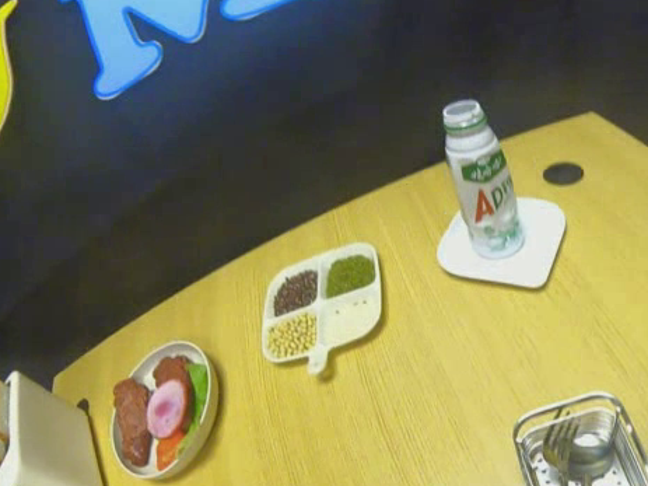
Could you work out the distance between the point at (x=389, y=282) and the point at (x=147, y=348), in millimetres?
around 410mm
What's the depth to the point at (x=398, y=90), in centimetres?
around 62.9cm
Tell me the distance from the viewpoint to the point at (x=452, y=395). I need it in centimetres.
around 38.0cm
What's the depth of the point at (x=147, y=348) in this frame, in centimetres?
around 66.1cm
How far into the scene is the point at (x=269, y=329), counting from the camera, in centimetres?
around 53.9cm
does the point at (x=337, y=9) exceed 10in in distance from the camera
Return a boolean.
true
